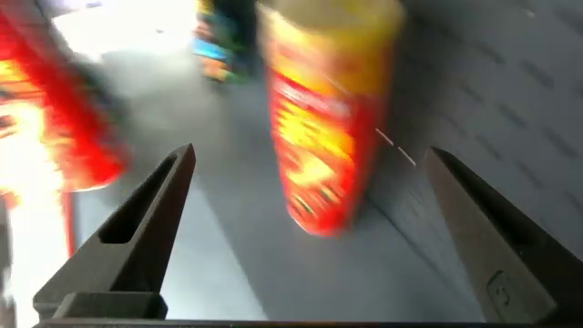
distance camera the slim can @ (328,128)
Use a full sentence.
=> From the viewpoint of this photo, the slim can @ (328,128) is 7.7 inches away.
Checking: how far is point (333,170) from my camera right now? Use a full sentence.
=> From the viewpoint of this photo, point (333,170) is 8.9 inches away.
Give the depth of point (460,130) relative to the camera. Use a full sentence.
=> Point (460,130) lies at roughly 8.2 inches from the camera.
